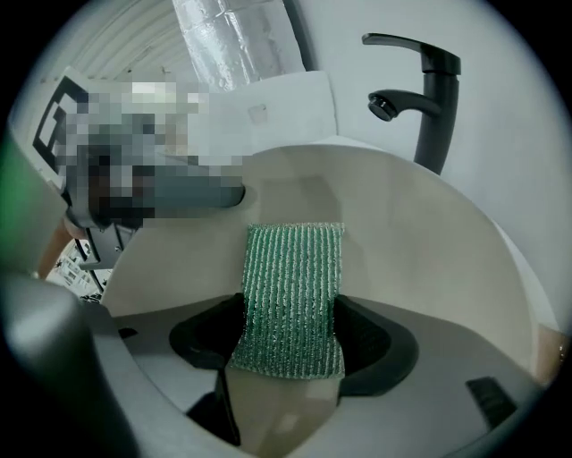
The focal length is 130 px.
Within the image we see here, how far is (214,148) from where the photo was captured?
1.240 feet

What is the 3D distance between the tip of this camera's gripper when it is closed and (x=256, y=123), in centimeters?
47.3

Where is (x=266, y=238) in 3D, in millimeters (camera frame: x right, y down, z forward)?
(-16, 6, 100)

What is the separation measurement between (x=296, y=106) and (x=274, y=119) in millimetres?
83

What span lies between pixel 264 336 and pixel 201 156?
530 millimetres

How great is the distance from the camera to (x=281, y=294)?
8.4 centimetres

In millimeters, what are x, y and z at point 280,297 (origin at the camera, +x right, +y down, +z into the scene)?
(-5, 45, 84)

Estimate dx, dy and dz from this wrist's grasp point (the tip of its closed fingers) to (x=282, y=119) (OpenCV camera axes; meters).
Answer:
(-0.011, -0.408, 0.256)

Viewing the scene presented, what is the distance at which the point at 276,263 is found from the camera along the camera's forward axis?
94mm

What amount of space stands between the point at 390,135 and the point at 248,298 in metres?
0.390

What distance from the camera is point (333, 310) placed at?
0.076 meters

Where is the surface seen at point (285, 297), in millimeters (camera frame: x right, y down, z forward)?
(-2, 44, 83)

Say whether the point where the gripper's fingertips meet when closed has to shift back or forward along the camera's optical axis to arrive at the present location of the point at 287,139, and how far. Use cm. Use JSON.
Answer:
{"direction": "forward", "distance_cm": 30.1}

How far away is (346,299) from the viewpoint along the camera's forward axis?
0.074 meters

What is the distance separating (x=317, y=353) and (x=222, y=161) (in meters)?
0.530

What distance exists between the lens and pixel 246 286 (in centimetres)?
9.1

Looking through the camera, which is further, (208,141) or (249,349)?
(208,141)

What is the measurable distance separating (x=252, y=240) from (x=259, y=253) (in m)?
0.012

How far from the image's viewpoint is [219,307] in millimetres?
65

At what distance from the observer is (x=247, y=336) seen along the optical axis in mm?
76

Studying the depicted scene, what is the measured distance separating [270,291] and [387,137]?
1.245ft

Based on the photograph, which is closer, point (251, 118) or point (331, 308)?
point (331, 308)

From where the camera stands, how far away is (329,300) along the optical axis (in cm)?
7.9

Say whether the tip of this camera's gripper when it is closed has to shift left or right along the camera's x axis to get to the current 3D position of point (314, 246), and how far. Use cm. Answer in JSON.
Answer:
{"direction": "right", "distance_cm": 2.5}
